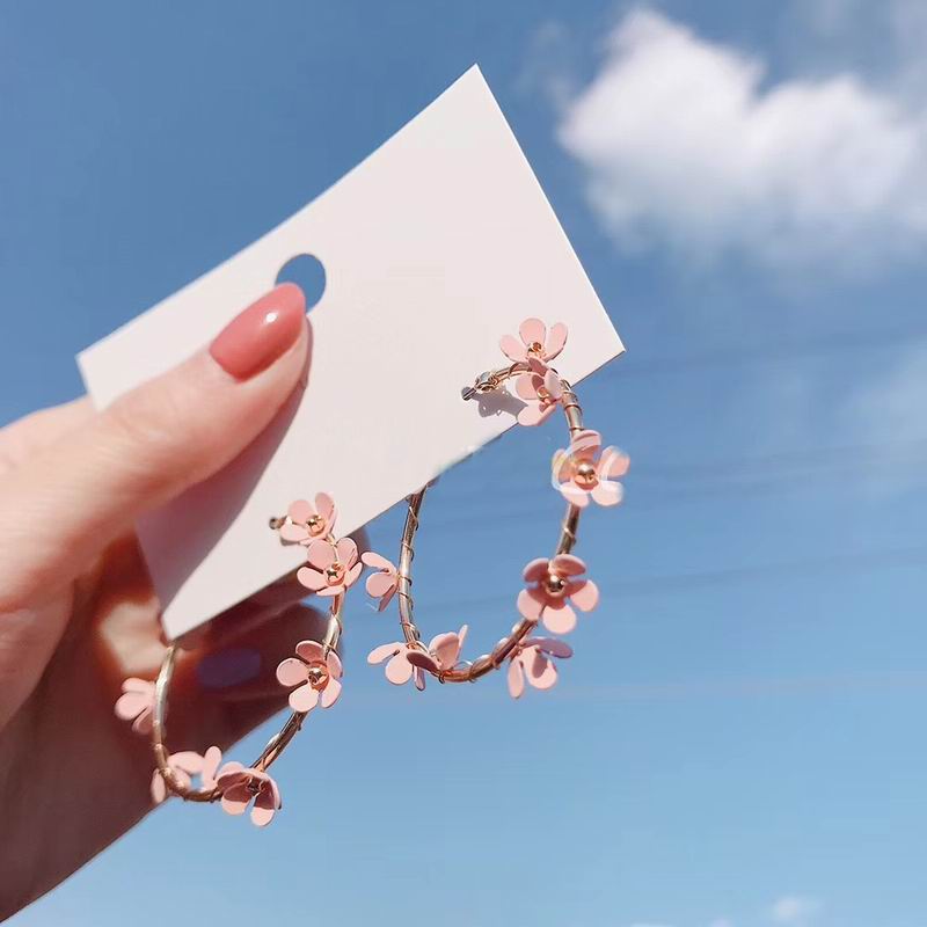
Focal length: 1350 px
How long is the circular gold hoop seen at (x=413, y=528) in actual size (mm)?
approx. 51 millimetres

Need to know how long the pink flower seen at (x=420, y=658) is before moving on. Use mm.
approx. 15 millimetres

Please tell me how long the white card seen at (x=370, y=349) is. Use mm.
approx. 94 millimetres

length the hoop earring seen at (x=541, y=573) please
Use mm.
approx. 56 millimetres

